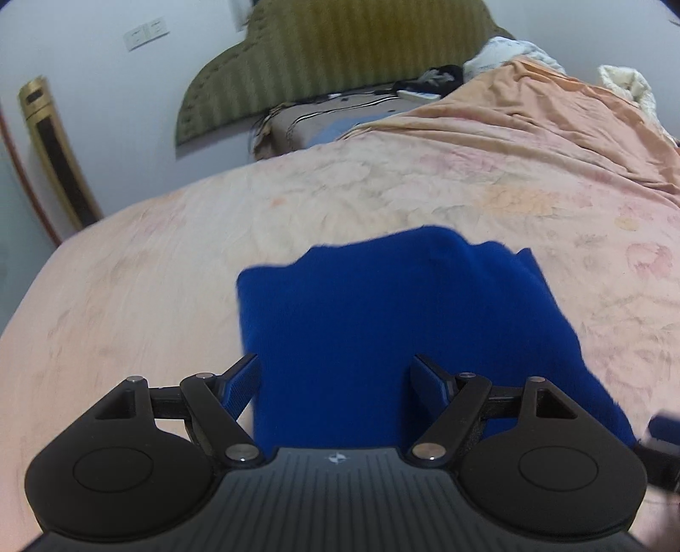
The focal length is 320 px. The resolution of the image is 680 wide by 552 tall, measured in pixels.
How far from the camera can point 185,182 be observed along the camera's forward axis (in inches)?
48.45

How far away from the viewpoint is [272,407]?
0.17 m

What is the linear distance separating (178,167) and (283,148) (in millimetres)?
516

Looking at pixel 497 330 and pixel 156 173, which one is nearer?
pixel 497 330

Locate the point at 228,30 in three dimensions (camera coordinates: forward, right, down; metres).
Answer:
(0.937, -0.442, -1.020)

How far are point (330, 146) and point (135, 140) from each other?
0.99 m

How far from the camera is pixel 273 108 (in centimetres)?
118.5

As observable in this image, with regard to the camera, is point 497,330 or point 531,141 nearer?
point 497,330

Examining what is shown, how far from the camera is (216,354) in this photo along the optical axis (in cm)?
24.3

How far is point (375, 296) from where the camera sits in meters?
0.21

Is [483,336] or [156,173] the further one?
[156,173]

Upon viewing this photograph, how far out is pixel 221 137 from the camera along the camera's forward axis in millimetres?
1190

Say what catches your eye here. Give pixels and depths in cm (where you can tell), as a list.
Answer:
- wall switch plate [144,31]
- blue garment [399,336]: 18.9 cm
- pink floral bedspread [170,263]: 36.0 cm
- white wall [106,84]: 83.6 cm
- green striped headboard [340,63]: 117.0 cm

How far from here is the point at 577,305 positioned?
21.1cm

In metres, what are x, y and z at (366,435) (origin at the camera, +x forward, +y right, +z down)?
(0.153, 0.015, 0.080)

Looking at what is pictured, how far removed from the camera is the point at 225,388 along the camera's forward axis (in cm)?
9.9

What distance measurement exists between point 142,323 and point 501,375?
32.2cm

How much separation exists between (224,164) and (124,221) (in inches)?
33.49
